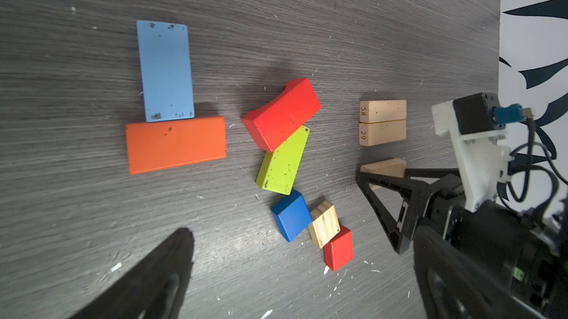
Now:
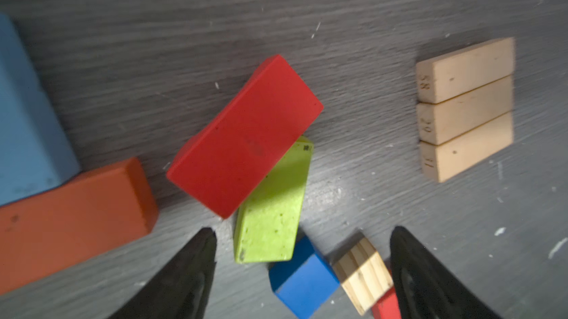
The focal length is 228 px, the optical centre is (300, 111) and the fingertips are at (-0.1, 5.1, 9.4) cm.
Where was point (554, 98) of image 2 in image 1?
[429, 140]
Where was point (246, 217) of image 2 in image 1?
[272, 161]
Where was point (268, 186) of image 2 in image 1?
[286, 146]
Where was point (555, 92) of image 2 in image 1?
[429, 136]
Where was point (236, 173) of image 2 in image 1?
[280, 127]
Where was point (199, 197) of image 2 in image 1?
[264, 135]
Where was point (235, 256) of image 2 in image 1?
[260, 185]
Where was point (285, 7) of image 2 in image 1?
[302, 57]
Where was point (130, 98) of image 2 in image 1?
[224, 84]
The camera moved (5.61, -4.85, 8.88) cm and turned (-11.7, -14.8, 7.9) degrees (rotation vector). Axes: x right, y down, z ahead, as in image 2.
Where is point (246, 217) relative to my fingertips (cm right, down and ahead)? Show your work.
Same point in image 1: (272, 161)
Lens distortion: small
Without the rotation = (272, 161) rotated by (11.7, 14.8, -7.9) degrees = (335, 113)
Parallax in y = 113 - 217 = -104 px
Pixels from centre = 113 - 111 = 2 px
Depth = (focal length * move down - pixels from centre * move ahead) / parallax = (228 * (-4.85) - 2 * 8.88) / (-104) = (-1105.8 - 17.76) / (-104) = -1123.56 / (-104) = 10.8 cm
Right of the camera ~ -2.6 cm
Down from the camera ~ 4.8 cm
From the fingertips = (right, down, depth) - fingertips = (-2.6, 4.8, 10.8) - (-0.1, 5.1, 9.4) = (-2.5, -0.3, 1.4) cm
Between the fingers? maybe
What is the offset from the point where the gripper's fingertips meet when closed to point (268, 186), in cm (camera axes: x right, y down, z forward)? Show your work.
Same point in image 1: (286, 146)
Lens distortion: small
Without the rotation = (286, 146) rotated by (11.7, 14.8, -7.9) degrees = (347, 97)
Parallax in y = 97 - 186 = -89 px
Pixels from centre = 97 - 111 = -14 px
Depth = (focal length * move down - pixels from centre * move ahead) / parallax = (228 * (-4.85) - (-14) * 8.88) / (-89) = (-1105.8 - (-124.32)) / (-89) = -981.48 / (-89) = 11.0 cm
Right of the camera ~ -1.6 cm
Down from the camera ~ 3.5 cm
From the fingertips = (right, down, depth) - fingertips = (-1.6, 3.5, 11.0) - (-0.1, 5.1, 9.4) = (-1.5, -1.6, 1.6) cm
Between the fingers? no
